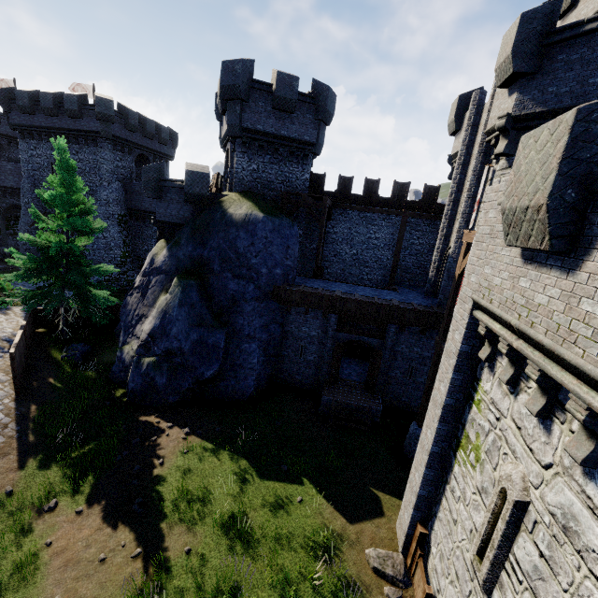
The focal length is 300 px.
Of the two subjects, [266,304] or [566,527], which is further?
[266,304]

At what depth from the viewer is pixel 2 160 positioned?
3722cm

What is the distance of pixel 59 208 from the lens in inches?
608

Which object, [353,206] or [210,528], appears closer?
[210,528]

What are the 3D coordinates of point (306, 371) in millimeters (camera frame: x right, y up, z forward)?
(455, -4151, 17141)

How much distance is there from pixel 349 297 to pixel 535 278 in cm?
1090

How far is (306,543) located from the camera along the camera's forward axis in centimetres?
916

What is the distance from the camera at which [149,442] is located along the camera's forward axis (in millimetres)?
12375

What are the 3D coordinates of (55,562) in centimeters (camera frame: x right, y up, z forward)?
(-660, -713, 811)

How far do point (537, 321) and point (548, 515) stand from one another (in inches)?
112

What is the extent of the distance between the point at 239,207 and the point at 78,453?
44.4 feet

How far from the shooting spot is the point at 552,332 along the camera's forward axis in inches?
167

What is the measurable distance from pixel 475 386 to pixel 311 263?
16.5m

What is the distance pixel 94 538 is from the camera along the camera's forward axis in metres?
8.77

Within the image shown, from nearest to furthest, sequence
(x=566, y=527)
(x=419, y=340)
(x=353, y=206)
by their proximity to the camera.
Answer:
(x=566, y=527) < (x=419, y=340) < (x=353, y=206)

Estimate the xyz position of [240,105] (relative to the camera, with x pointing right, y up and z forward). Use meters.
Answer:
(-3.31, 10.97, 16.92)

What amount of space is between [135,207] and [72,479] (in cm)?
2682

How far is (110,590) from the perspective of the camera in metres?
7.66

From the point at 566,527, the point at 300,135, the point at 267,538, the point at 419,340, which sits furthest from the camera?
the point at 300,135

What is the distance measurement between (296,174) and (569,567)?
1997cm

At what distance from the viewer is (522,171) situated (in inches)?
188

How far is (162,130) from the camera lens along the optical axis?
109 feet

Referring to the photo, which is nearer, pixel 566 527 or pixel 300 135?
pixel 566 527
